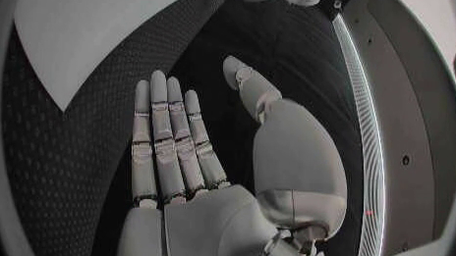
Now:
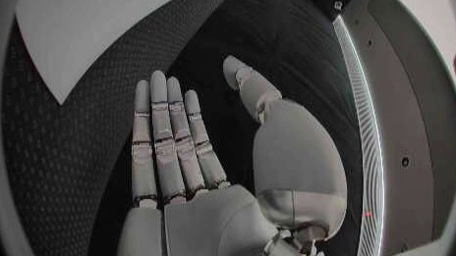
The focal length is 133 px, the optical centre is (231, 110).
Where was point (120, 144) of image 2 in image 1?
[122, 147]
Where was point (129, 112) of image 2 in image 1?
[130, 114]
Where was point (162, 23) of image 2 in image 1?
[163, 25]
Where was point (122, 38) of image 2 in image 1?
[124, 42]
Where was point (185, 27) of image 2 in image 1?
[185, 29]
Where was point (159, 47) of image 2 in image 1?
[160, 50]
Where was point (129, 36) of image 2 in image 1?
[130, 40]
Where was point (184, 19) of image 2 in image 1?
[184, 21]
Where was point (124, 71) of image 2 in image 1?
[126, 74]
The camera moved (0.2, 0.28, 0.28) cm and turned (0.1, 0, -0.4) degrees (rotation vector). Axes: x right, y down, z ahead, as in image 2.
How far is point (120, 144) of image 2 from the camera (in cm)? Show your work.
Same point in image 1: (122, 147)
Lens distortion: too large to triangulate
Depth ~ 19.7 cm
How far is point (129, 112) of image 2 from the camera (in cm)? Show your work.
Same point in image 1: (130, 114)
Lens distortion: too large to triangulate
Depth ~ 19.6 cm
